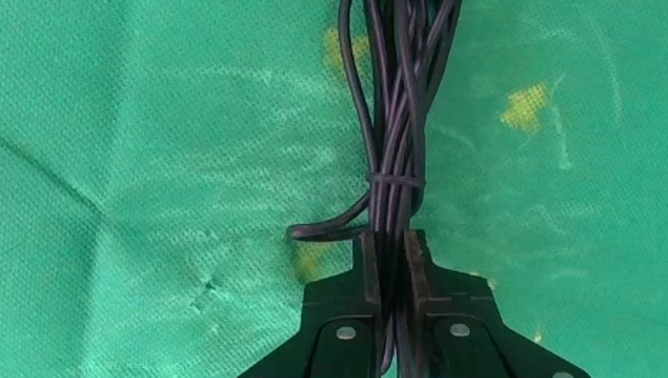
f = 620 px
Prompt: Along the viewing direction, how far away is the surface at column 627, row 214?
Response: It's about 20.3 cm away.

Prompt: How far from the camera would you say the surface at column 331, row 79 is?
Response: Looks like 18.1 cm.

Prompt: Can you tell how far the surface at column 508, row 24 is from the camera?
Response: Approximately 18.5 cm.

Prompt: What's the distance to the surface at column 13, row 124 from the camera position?
Response: The surface at column 13, row 124 sits about 16.9 cm away.

Prompt: How far does the camera sit from the surface at column 621, row 32?
Response: I'd say 19.0 cm.

